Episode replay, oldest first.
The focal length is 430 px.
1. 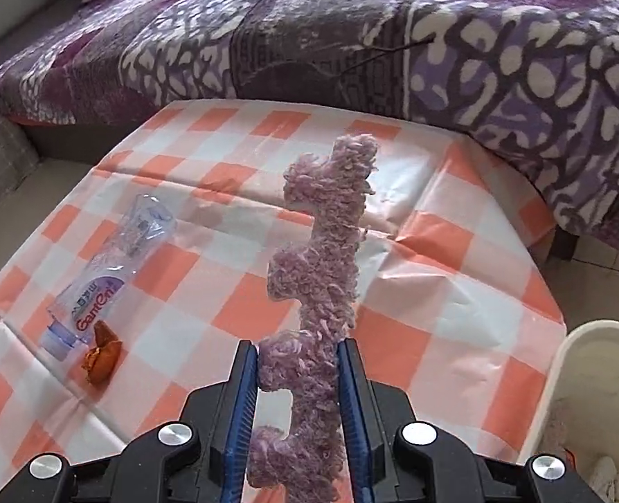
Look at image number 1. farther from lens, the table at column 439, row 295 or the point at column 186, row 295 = The point at column 186, row 295.
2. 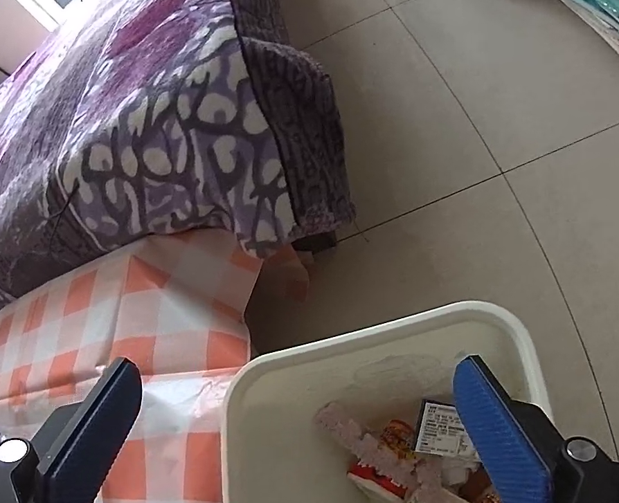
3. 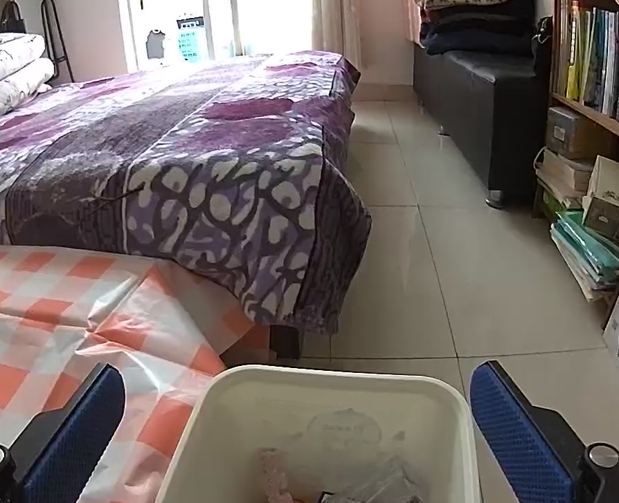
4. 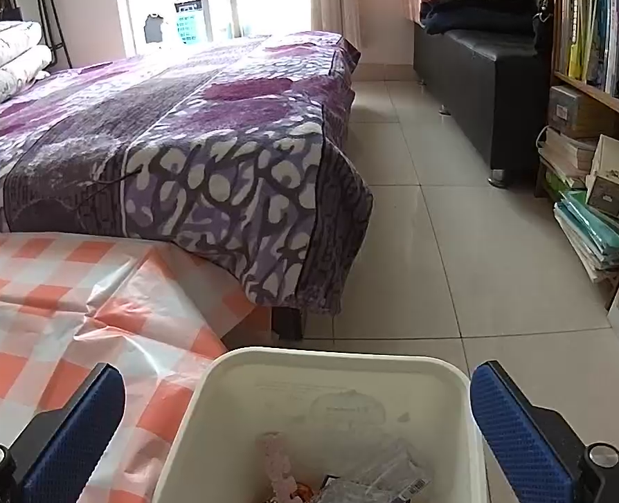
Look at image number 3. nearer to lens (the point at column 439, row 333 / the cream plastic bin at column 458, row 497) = The cream plastic bin at column 458, row 497.
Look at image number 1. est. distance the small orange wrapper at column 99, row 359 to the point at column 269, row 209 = 20.6 cm.
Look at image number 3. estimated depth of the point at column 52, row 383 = 34.6 cm.
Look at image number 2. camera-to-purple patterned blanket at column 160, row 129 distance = 43.0 cm.
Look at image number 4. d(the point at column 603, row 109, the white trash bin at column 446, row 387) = 88.2 cm.
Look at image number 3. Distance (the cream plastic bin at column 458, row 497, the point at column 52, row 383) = 37.4 cm.
